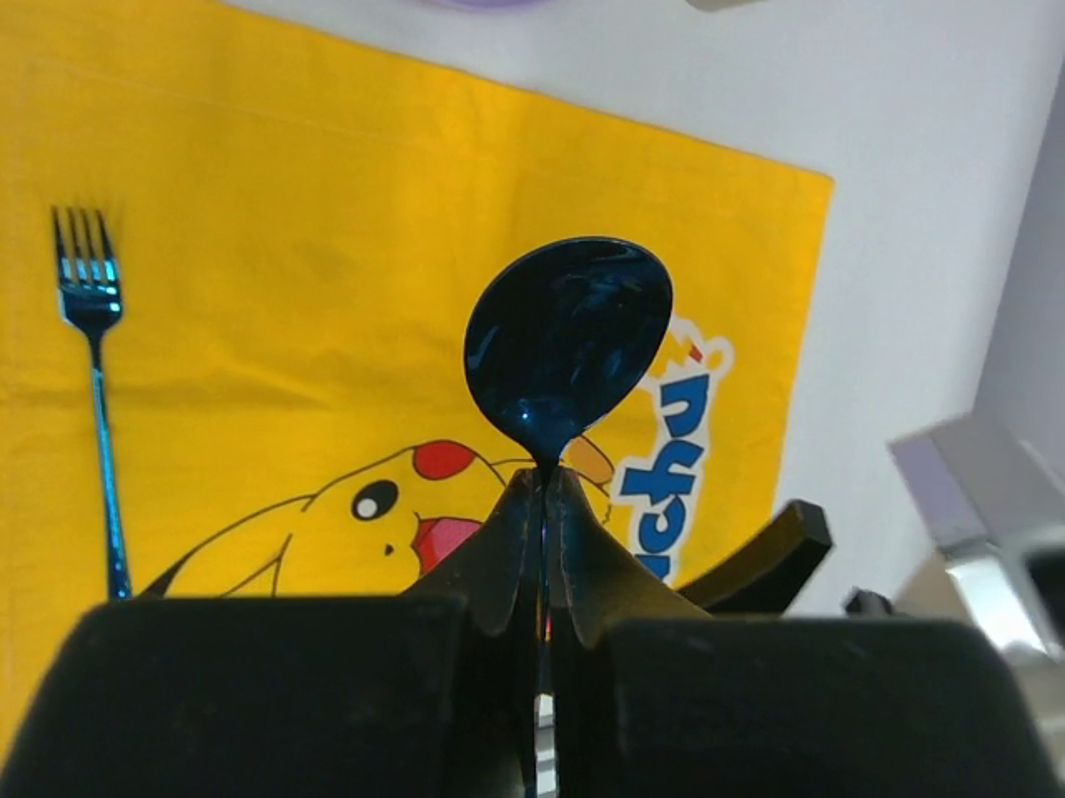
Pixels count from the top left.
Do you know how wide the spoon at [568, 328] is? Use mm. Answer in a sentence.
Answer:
To fit around the spoon at [568, 328], the fingers should spread 46 millimeters.
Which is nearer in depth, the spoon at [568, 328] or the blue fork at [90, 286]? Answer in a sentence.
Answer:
Looking at the spoon at [568, 328] and the blue fork at [90, 286], the camera sits closer to the spoon.
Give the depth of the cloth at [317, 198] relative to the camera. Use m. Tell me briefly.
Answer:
The depth of the cloth at [317, 198] is 0.331 meters.
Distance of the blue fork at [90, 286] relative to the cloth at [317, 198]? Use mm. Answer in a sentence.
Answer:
Taking depth into account, the cloth at [317, 198] and the blue fork at [90, 286] are 111 millimeters apart.
